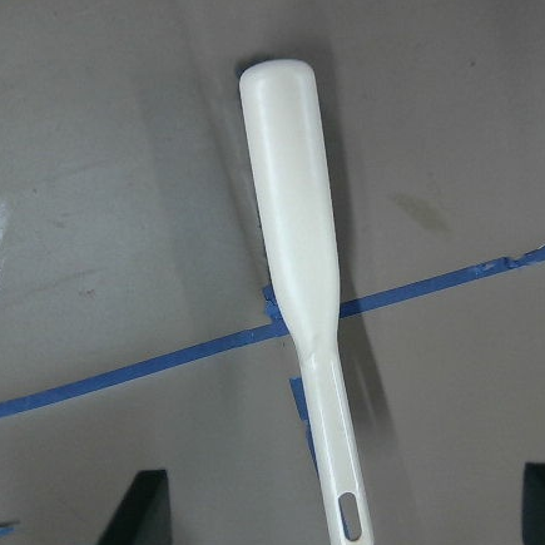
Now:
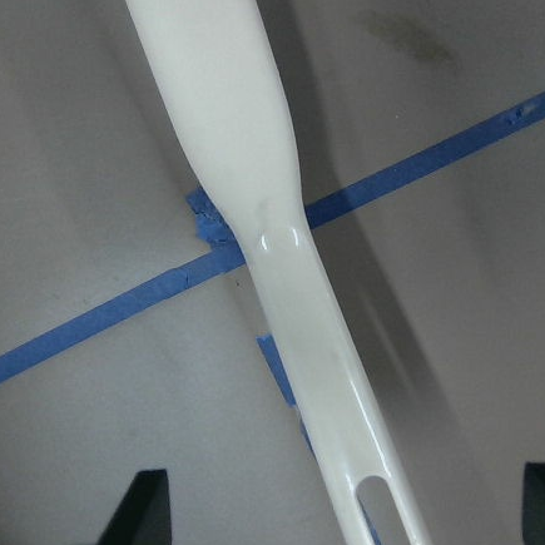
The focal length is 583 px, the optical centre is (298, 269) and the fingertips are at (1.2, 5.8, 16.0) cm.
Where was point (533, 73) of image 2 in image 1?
[496, 245]
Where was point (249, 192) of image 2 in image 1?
[310, 327]
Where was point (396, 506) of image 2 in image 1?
[358, 511]
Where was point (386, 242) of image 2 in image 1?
[378, 335]
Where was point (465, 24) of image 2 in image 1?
[460, 209]
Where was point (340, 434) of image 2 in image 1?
[335, 467]
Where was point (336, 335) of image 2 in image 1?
[343, 415]
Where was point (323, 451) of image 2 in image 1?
[324, 472]
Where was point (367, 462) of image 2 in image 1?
[347, 484]
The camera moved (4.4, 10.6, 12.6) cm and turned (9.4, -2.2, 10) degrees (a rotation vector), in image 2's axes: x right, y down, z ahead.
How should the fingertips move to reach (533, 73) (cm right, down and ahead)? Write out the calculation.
Match in image 1: (496, 245)
Lens distortion: small
Corrected for the turn = (496, 245) rotated by (-9.4, 2.2, -10) degrees = (523, 304)
Disparity in y = 304 - 73 = 231 px
Pixels from centre = 304 - 269 = 35 px
Depth = (focal length * move down - pixels from centre * move ahead) / disparity = (583 * 10.6 - 35 * 12.6) / 231 = (6179.8 - 441) / 231 = 5738.8 / 231 = 24.8 cm
Right of the camera = (x - centre x) * depth / focal length = (533 - 298) * 24.8 / 583 = 10.0 cm
Down from the camera = (y - centre y) * depth / focal length = (73 - 269) * 24.8 / 583 = -8.3 cm
From the fingertips = (right, down, depth) - fingertips = (10.0, -8.3, 24.8) - (1.2, 5.8, 16.0) = (8.8, -14.1, 8.8) cm
If I closed now, would that point be between the fingertips? no
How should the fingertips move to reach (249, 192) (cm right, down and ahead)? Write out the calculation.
Match in image 1: (310, 327)
Lens distortion: small
Corrected for the turn = (310, 327) rotated by (-9.4, 2.2, -10) degrees = (352, 421)
Disparity in y = 421 - 192 = 229 px
Pixels from centre = 421 - 269 = 152 px
Depth = (focal length * move down - pixels from centre * move ahead) / disparity = (583 * 10.6 - 152 * 12.6) / 229 = (6179.8 - 1915.2) / 229 = 4264.6 / 229 = 18.6 cm
Right of the camera = (x - centre x) * depth / focal length = (249 - 298) * 18.6 / 583 = -1.6 cm
Down from the camera = (y - centre y) * depth / focal length = (192 - 269) * 18.6 / 583 = -2.5 cm
From the fingertips = (right, down, depth) - fingertips = (-1.6, -2.5, 18.6) - (1.2, 5.8, 16.0) = (-2.8, -8.3, 2.6) cm
If I closed now, would that point be between the fingertips? no
